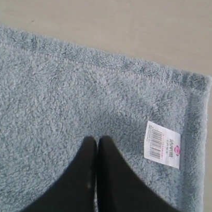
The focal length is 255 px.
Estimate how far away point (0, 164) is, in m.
0.202
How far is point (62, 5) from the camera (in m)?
0.261
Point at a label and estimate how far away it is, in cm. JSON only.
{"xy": [163, 144], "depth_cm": 21.8}
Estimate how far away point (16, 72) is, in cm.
22.9
